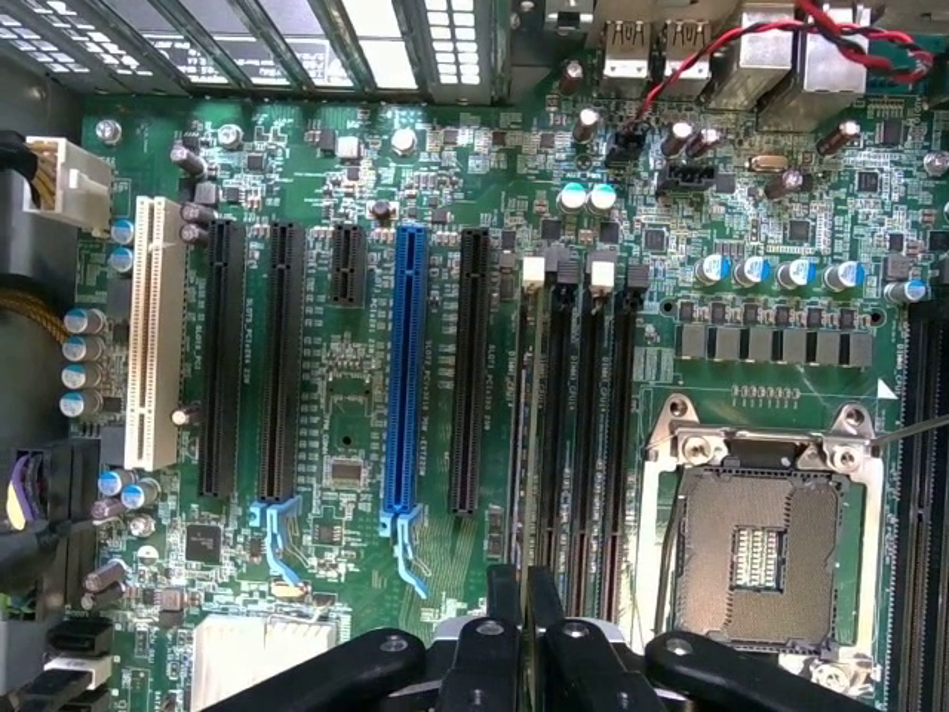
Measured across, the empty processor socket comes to 5 centimeters.
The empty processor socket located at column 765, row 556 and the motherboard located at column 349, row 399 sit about 15 centimeters from each other.
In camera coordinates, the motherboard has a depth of 19 centimeters.
